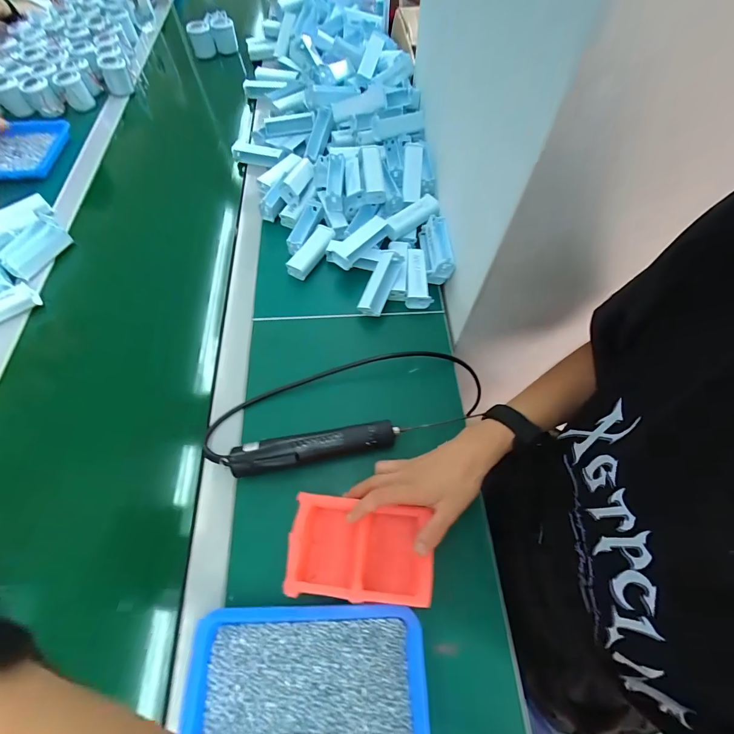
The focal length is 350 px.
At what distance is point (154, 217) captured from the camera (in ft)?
3.685

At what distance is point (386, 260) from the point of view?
0.548 m

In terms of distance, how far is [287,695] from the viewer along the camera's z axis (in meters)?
0.337

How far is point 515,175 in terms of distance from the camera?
40.3cm

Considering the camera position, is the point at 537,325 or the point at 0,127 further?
the point at 0,127

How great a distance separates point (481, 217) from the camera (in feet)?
1.594

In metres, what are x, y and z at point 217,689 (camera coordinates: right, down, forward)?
(-0.142, 0.307, 0.338)

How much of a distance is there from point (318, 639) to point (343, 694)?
4.9 cm

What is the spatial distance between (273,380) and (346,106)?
1.796 ft

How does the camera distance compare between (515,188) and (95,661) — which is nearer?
(515,188)

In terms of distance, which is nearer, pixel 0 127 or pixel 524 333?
pixel 524 333

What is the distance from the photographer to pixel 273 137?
0.732 meters

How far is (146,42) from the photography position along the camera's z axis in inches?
44.39

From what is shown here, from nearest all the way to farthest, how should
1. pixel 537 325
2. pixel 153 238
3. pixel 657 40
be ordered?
1. pixel 657 40
2. pixel 537 325
3. pixel 153 238

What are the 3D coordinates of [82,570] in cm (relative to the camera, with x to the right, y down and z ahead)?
(-53.7, 38.4, 66.9)

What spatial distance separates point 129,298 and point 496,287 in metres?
1.096

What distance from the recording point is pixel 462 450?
383 mm

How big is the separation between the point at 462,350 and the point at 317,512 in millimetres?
325

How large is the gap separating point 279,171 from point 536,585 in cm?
81.8

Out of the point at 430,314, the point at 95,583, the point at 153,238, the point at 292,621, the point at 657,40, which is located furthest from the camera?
the point at 153,238

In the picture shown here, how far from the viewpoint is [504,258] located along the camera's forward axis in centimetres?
39.4

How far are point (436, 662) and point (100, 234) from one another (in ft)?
4.039

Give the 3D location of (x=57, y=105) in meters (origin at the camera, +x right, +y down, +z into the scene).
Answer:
(-0.725, -0.613, 0.833)
